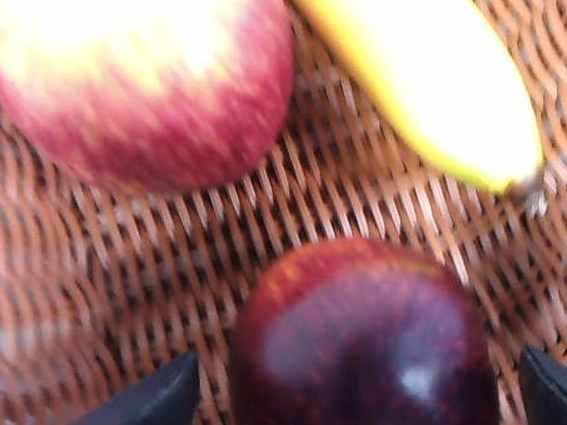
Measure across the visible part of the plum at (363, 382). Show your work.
Real size ~ 5.5 cm
Endpoints: (231, 408), (490, 359)
Apparent size = sqrt((490 - 231)**2 + (408 - 359)**2) = 264 px
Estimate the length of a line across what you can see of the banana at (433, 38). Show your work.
Real size ~ 3.6 cm
Endpoints: (366, 91), (476, 5)
Apparent size = sqrt((476 - 366)**2 + (91 - 5)**2) = 140 px
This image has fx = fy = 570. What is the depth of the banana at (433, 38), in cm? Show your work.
Distance = focal length * real size / apparent size = 570 * 3.6 / 140 = 14.7 cm
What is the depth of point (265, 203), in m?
0.174
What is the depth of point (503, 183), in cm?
14.3
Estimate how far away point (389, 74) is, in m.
0.146
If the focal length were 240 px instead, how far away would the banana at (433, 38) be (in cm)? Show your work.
Distance = focal length * real size / apparent size = 240 * 3.6 / 140 = 6.2 cm
